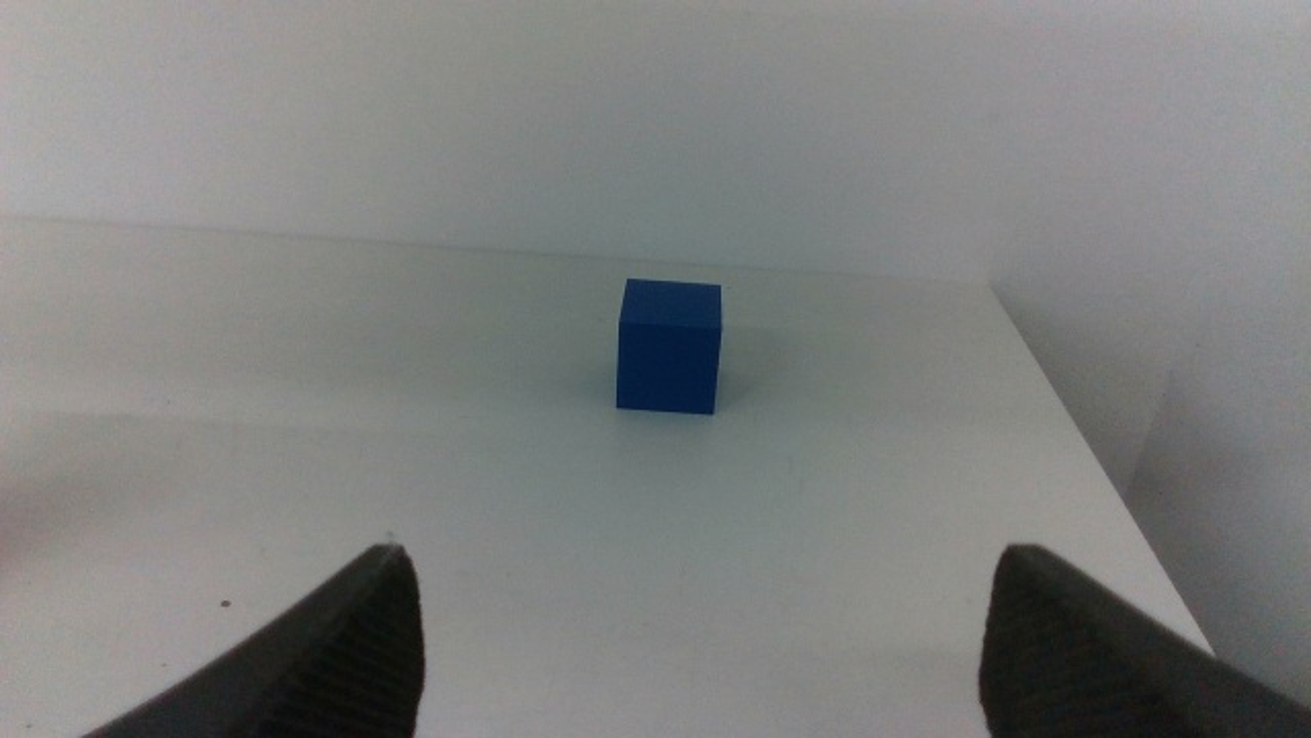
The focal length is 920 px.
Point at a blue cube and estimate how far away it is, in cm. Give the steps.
Pixel: (670, 316)
Opposite edges: (664, 411), (673, 284)
Size in pixels = √((673 - 664)² + (411 - 284)²) = 127 px
Actual size ≈ 6.6 cm
Depth = focal length · actual size / size in pixels = 920 · 6.6 / 127 = 47.8 cm
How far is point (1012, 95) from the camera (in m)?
0.59
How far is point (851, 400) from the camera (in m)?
0.50
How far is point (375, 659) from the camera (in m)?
0.10
